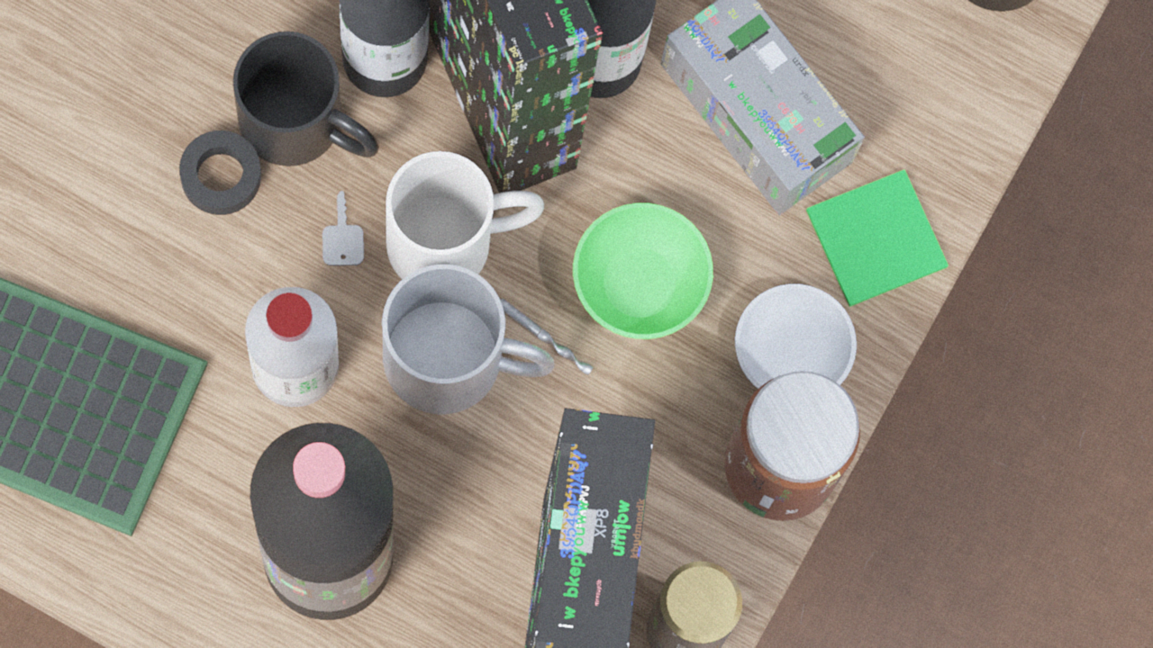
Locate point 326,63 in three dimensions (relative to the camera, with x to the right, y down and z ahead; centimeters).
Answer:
(-17.1, -17.8, 235.7)

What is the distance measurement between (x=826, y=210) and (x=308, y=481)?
52.9cm

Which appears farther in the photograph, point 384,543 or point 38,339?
point 38,339

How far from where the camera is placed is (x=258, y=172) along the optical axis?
2.38 m

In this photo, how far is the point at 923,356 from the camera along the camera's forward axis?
308.2 centimetres

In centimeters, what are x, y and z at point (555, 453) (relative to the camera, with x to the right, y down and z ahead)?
(-1.3, 8.1, 215.9)

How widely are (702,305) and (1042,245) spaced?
0.83 metres

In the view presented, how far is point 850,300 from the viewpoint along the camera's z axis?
7.865ft

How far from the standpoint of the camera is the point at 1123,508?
3.06 metres

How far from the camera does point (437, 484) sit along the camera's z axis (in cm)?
235.8

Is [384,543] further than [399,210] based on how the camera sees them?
No

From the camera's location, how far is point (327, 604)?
226.4 centimetres

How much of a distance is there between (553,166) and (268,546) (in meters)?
0.39

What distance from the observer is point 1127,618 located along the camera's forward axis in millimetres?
3036

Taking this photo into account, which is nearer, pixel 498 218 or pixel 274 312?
pixel 274 312

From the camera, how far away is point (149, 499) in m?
2.35

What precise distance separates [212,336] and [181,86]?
181mm
